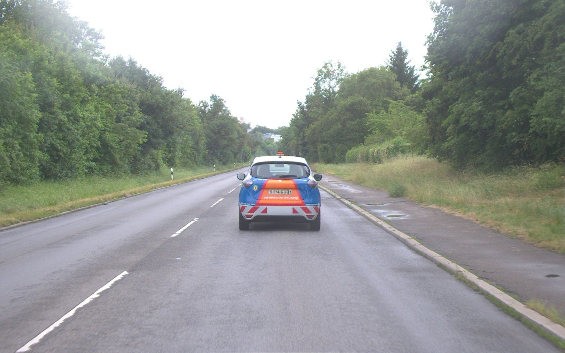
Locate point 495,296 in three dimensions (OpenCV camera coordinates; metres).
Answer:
(2.34, 1.34, 10.98)

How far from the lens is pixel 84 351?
7.82 metres

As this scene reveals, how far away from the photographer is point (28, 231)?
2243cm

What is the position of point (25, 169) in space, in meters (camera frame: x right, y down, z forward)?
(-11.21, -0.15, 44.26)

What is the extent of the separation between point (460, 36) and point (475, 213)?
565 inches

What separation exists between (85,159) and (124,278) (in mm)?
42374

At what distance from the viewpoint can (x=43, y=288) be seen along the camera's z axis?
1184 cm

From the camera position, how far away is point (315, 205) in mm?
19796

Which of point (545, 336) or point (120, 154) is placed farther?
point (120, 154)

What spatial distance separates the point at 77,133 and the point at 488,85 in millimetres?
23324

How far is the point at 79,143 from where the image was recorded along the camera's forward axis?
51169mm

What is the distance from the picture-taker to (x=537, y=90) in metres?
31.9

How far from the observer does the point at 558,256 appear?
15149 millimetres

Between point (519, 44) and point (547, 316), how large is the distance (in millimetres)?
24327

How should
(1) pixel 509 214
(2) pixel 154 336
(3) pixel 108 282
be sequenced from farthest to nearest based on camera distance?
(1) pixel 509 214
(3) pixel 108 282
(2) pixel 154 336

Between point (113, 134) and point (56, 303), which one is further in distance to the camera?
point (113, 134)

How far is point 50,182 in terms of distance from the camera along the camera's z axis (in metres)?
47.0

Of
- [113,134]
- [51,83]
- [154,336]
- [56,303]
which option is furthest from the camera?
[113,134]

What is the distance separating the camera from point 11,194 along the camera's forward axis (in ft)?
123

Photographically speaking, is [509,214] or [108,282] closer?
[108,282]

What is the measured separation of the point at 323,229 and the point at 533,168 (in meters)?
14.3

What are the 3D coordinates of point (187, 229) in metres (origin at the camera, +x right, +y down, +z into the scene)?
(-1.90, 1.15, 20.65)

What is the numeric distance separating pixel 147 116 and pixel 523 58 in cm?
3369
